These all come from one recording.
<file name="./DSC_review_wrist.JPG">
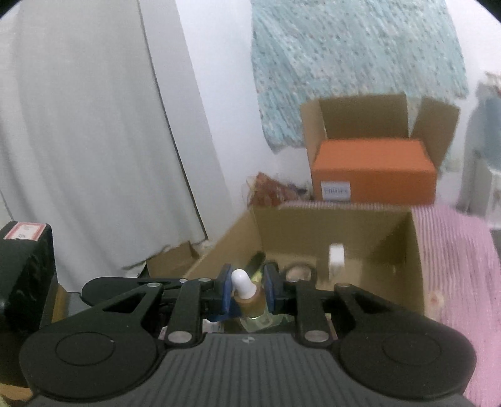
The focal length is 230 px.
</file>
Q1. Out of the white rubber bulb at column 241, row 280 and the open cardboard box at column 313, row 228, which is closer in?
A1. The white rubber bulb

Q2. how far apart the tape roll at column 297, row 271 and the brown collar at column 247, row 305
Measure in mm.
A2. 292mm

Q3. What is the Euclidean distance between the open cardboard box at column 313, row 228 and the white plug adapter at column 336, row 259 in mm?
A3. 77mm

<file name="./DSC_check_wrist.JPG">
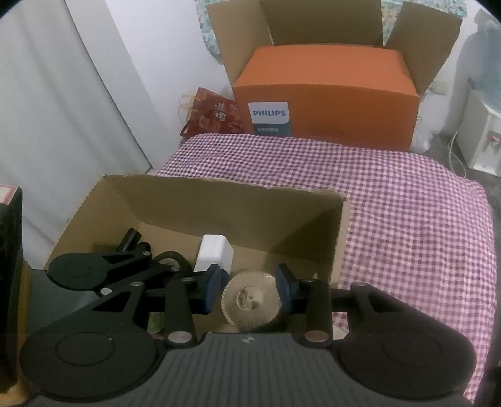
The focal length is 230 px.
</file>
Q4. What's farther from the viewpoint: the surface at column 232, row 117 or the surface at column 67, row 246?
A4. The surface at column 232, row 117

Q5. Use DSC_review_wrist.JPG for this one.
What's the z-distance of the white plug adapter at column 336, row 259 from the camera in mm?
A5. 354mm

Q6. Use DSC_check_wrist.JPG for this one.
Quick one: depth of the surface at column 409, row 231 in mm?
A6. 233mm

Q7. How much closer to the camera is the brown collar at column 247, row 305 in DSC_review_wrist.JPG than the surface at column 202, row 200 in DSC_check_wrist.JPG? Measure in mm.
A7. 105mm

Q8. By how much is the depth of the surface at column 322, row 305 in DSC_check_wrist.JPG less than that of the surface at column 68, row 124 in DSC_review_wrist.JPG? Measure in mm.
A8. 682mm

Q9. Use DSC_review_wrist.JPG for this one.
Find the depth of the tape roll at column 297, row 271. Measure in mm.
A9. 399mm

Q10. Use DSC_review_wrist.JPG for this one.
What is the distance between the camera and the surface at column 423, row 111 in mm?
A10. 679mm

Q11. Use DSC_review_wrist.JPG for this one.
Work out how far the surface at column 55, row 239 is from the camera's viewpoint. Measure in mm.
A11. 764mm

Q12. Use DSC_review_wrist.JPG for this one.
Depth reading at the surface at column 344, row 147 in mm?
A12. 757mm

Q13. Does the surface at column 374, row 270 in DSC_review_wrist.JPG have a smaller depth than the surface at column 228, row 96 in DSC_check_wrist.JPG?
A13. Yes

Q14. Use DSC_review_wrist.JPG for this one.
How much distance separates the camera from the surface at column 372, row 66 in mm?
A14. 967mm

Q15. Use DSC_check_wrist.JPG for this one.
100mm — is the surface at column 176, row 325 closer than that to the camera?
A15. Yes

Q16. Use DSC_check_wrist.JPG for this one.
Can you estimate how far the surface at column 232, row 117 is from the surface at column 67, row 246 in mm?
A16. 878mm

